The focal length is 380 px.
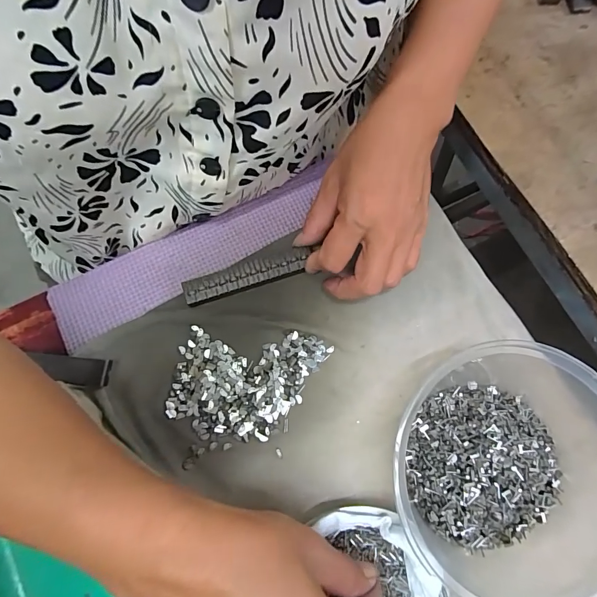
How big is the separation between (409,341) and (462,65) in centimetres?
19.1

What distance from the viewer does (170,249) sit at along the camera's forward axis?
0.308 m

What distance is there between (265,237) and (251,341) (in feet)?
0.286

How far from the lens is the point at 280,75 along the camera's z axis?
0.196 metres

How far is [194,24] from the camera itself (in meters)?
0.169

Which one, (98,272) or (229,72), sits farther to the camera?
(98,272)

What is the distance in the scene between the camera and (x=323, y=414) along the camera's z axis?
0.864 feet

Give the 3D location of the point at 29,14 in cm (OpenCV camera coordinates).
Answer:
(-9.9, -10.4, 15.6)

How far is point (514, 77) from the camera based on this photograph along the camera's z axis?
12.36 inches

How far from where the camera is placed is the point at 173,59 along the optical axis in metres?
0.181

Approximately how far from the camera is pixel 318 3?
6.84 inches

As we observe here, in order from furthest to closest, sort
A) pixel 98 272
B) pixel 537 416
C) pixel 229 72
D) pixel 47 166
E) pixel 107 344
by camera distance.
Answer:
1. pixel 98 272
2. pixel 107 344
3. pixel 537 416
4. pixel 47 166
5. pixel 229 72

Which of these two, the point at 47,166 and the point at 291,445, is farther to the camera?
the point at 291,445

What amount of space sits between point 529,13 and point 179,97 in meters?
0.336

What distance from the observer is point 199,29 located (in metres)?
0.170

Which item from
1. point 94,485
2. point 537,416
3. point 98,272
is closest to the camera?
point 94,485

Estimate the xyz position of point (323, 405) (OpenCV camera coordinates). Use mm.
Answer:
(19, 78, 265)

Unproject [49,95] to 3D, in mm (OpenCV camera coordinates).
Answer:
(-105, -86, 177)

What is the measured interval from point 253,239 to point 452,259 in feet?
0.536

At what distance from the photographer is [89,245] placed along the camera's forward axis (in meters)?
0.291

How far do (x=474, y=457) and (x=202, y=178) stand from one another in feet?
0.822

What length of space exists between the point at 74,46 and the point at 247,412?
21.1cm
